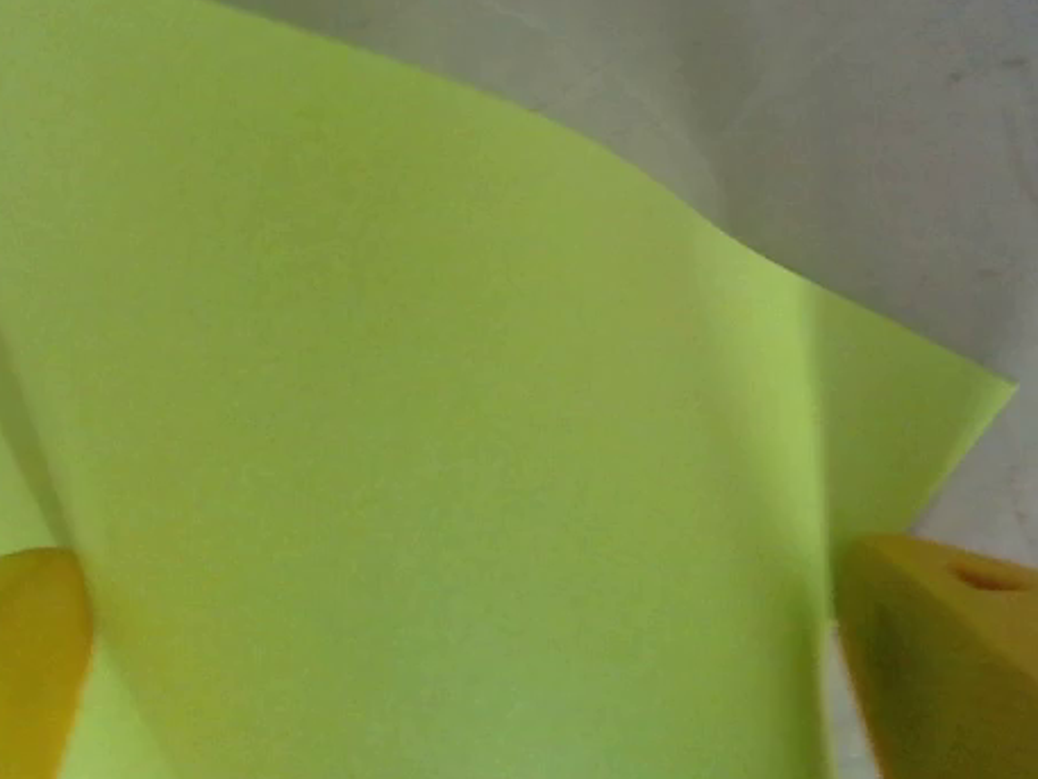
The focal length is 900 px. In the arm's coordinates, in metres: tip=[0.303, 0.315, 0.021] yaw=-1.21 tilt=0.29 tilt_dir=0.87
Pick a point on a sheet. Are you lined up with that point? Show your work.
Sheet: pixel (414, 462)
Where the gripper would land: (463, 582)
Gap right in the image ~ -0.005 m
Gap up in the image ~ 0.014 m
Image right, in the arm's axes = (cos(yaw), sin(yaw)) = (cos(-1.21), sin(-1.21)) = (0.353, -0.936)
Image up, in the arm's axes = (-sin(yaw), cos(yaw)) = (0.936, 0.353)
Move = gap right * image right + gap up * image up = -0.005 * (0.353, -0.936) + 0.014 * (0.936, 0.353) = (0.011, 0.010) m
Goal = tip + move = (0.303, 0.315) + (0.011, 0.010) = (0.314, 0.325) m
Distance to move = sqrt(0.011**2 + 0.010**2) = 0.015 m
Lined up (within 0.02 m)? 0.015 < 0.02, so yes
